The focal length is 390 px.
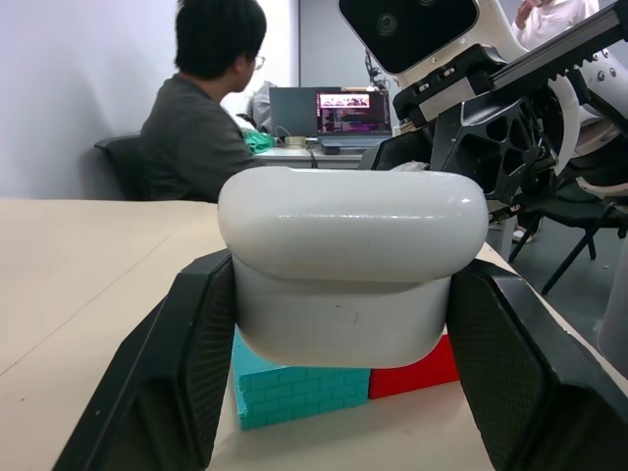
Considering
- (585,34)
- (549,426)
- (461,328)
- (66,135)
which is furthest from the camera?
(66,135)

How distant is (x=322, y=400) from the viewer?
0.24 metres

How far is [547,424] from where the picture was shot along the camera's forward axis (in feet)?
0.20

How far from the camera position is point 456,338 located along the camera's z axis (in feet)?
0.29

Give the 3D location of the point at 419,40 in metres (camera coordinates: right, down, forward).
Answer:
(0.040, -0.075, 0.147)

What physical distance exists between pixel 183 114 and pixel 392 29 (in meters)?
0.82

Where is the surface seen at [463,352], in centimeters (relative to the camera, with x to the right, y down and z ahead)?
(3.3, 2.6, 8.6)

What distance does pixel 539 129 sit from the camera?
13.5cm

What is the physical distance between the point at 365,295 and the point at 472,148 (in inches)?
2.63

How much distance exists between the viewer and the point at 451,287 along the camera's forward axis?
0.09 meters

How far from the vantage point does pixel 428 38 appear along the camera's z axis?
0.15 metres

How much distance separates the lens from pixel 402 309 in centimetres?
8.5

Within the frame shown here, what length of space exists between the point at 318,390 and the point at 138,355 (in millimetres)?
193

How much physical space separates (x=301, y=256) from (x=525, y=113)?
10.1 centimetres

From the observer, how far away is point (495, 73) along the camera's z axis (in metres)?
0.14

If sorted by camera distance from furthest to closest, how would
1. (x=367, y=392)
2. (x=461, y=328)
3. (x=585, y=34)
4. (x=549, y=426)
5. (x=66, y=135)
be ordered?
(x=66, y=135) → (x=367, y=392) → (x=585, y=34) → (x=461, y=328) → (x=549, y=426)

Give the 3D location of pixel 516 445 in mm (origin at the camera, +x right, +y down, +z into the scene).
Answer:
(34, 36, 65)

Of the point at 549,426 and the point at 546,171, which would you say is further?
the point at 546,171

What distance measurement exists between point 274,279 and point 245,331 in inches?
0.63

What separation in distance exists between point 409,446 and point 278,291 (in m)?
0.19

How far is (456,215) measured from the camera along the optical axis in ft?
0.24

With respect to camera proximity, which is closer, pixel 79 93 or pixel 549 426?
pixel 549 426

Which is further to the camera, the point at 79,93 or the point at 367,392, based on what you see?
the point at 79,93
